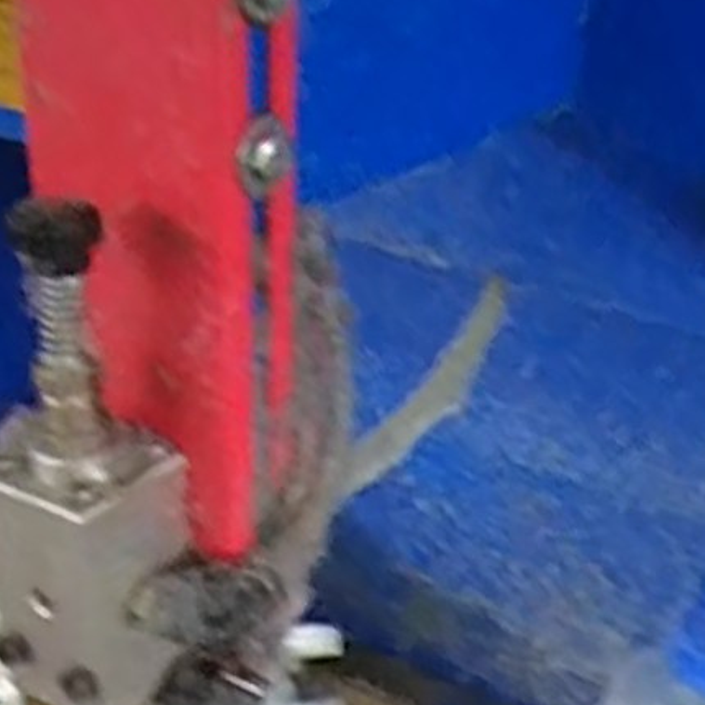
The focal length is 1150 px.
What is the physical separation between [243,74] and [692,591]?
399mm

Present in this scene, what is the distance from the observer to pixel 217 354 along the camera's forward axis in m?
0.26

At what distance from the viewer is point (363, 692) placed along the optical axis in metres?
0.65

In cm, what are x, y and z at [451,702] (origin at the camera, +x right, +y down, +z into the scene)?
(5.9, 20.9, 67.8)

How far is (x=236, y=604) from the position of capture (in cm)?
26.9

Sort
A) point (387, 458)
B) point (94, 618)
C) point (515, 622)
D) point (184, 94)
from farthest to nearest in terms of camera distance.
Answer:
point (515, 622) > point (387, 458) > point (94, 618) > point (184, 94)

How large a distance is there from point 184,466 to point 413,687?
1.469ft

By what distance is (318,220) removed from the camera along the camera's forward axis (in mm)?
283

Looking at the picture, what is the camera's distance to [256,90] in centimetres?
24.4

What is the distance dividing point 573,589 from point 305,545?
1.139ft

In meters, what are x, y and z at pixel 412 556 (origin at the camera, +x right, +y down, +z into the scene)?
(0.034, 0.117, 0.657)

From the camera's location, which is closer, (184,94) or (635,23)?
(184,94)

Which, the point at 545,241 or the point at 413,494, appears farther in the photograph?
the point at 413,494

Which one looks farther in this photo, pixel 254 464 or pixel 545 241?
pixel 545 241

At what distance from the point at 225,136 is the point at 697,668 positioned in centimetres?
31.1

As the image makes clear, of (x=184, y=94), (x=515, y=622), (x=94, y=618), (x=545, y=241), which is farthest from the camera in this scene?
(x=515, y=622)

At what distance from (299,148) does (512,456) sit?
0.36 m

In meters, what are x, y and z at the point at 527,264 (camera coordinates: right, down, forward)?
(0.065, -0.033, 0.430)

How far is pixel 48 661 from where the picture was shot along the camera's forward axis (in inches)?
10.95

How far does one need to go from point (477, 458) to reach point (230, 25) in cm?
40.3

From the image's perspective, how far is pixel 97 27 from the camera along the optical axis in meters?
0.22

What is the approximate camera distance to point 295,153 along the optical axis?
259 millimetres

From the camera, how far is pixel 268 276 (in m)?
0.26
